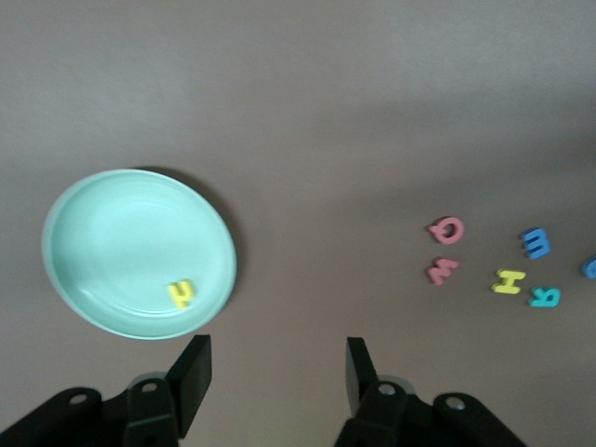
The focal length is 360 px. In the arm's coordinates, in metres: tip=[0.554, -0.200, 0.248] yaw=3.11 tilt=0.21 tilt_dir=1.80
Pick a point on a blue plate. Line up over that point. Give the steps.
Blue plate: at (140, 255)
Where the gripper would land: (278, 217)
Offset right in the picture ≈ -0.158 m
Offset up in the picture ≈ -0.039 m
Picture right, in the arm's axes = (cos(yaw), sin(yaw)) = (cos(3.11), sin(3.11)) = (-1.000, 0.032)
Picture up, in the arm's axes = (-sin(yaw), cos(yaw)) = (-0.032, -1.000)
Move = offset right · picture right + offset up · picture up = -0.158 · (-1.000, 0.032) + (-0.039) · (-0.032, -1.000) = (0.159, 0.034) m
New position = tip + move = (0.554, -0.200) + (0.159, 0.034) = (0.713, -0.166) m
Distance to move = √(0.159² + 0.034²) = 0.163 m
Lined up already (within 0.02 m)? 0.163 ≥ 0.02, so no
